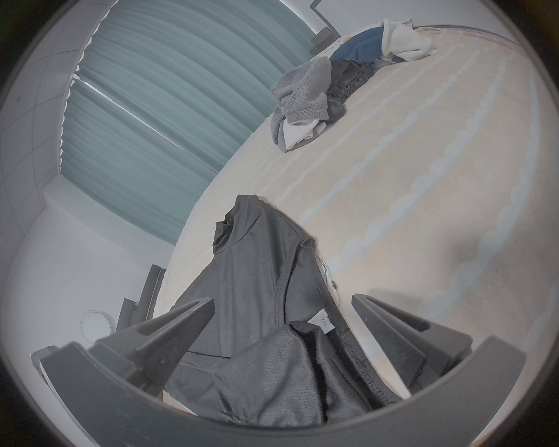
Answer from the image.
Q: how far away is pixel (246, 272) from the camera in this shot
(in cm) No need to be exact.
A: 22 cm.
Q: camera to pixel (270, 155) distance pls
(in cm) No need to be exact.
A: 42 cm.
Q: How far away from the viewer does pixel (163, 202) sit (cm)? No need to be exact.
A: 165 cm.
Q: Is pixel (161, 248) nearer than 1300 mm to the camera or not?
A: No.
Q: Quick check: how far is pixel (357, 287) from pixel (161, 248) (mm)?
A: 2830 mm.
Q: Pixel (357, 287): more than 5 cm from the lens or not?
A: Yes.
